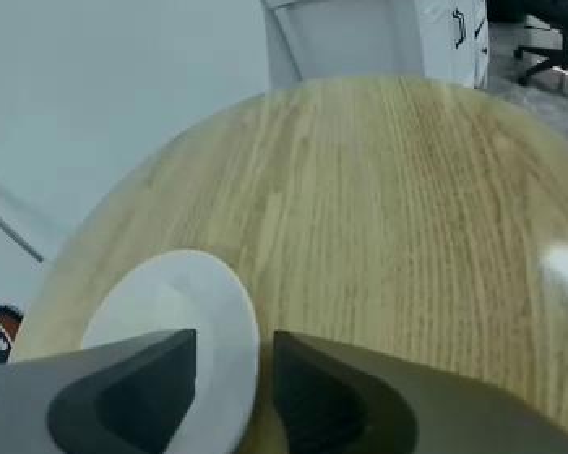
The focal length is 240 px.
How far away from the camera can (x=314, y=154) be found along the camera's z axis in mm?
180

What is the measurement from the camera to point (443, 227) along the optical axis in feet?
0.361

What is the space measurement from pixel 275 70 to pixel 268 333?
874 millimetres

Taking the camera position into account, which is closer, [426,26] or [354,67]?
[426,26]

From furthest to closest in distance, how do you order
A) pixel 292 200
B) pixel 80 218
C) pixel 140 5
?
pixel 80 218
pixel 140 5
pixel 292 200

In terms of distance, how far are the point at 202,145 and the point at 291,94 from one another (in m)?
0.123

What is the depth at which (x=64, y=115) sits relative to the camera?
429 mm

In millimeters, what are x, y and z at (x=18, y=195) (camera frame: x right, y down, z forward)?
(-697, -77, 421)

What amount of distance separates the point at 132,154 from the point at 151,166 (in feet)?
1.268

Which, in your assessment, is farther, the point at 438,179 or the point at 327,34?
the point at 327,34

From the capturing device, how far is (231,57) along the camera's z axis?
0.647 metres

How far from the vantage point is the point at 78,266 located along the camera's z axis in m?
0.234

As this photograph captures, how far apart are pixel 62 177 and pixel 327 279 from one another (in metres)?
0.731

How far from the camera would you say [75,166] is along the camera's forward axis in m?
0.502

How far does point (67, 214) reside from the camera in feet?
1.761

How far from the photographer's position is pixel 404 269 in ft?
0.350

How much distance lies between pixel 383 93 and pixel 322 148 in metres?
0.082

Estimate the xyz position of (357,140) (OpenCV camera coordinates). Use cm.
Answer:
(5.4, -6.1, 17.0)

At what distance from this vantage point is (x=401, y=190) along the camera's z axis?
0.131 m

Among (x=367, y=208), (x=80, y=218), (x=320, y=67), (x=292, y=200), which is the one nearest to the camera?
(x=367, y=208)

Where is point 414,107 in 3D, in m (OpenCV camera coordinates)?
(0.100, -0.087, 0.167)

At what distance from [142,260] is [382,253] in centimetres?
18.3

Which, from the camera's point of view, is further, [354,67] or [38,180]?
[354,67]
